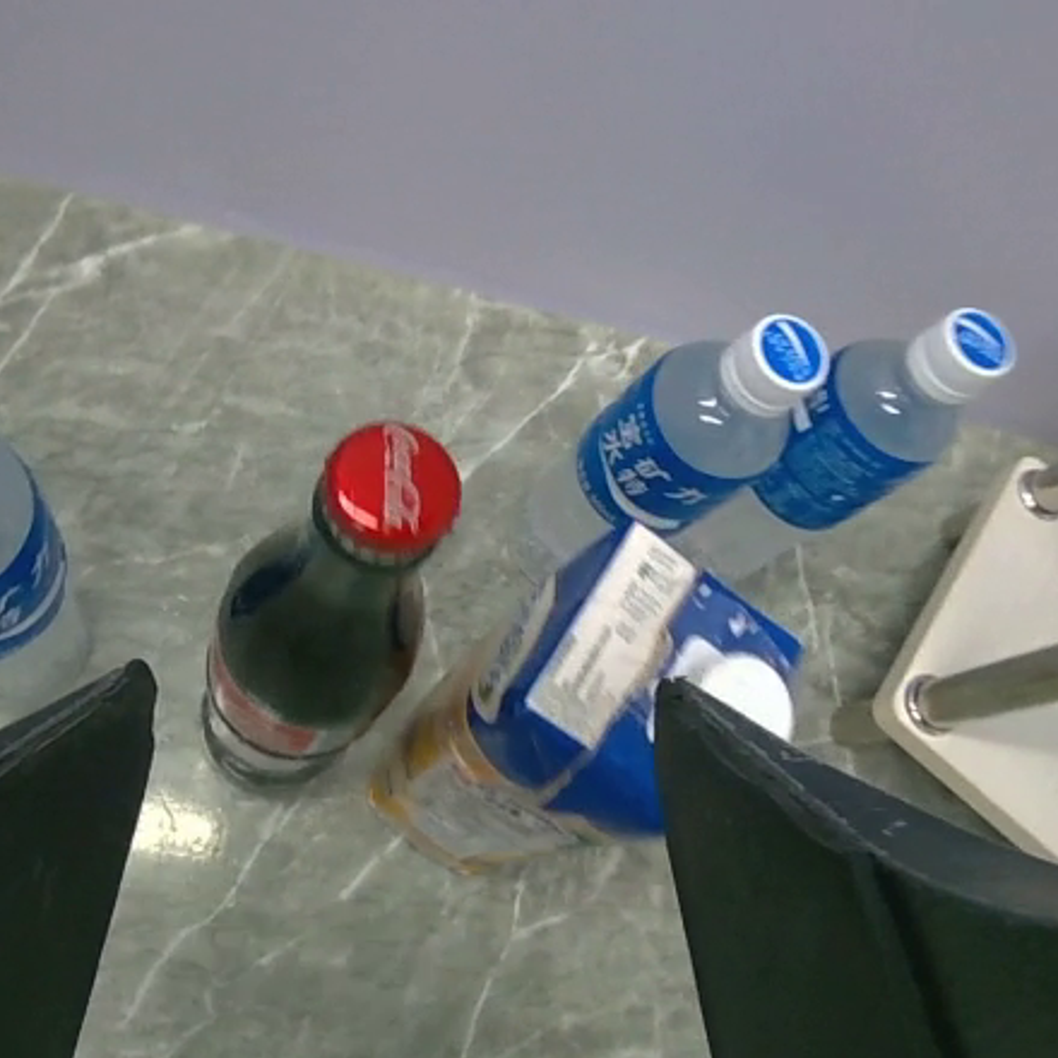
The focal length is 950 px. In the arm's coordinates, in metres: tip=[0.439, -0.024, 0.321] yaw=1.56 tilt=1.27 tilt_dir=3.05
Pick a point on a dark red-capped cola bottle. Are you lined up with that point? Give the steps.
Dark red-capped cola bottle: pixel (323, 611)
Going straight down, the gripper lands at: (242, 862)
Error right in the image ≈ -0.004 m
Error up in the image ≈ 0.037 m
Image right, in the arm's axes = (cos(yaw), sin(yaw)) = (cos(1.56), sin(1.56)) = (0.011, 1.000)
Image up, in the arm's axes = (-sin(yaw), cos(yaw)) = (-1.000, 0.011)
Move = error right × image right + error up × image up = -0.004 × (0.011, 1.000) + 0.037 × (-1.000, 0.011) = (-0.037, -0.004) m
Goal = tip + move = (0.439, -0.024) + (-0.037, -0.004) = (0.402, -0.028) m
Distance to move = √((-0.037)² + (-0.004)²) = 0.037 m
Lined up (within 0.02 m)? 0.037 ≥ 0.02, so no
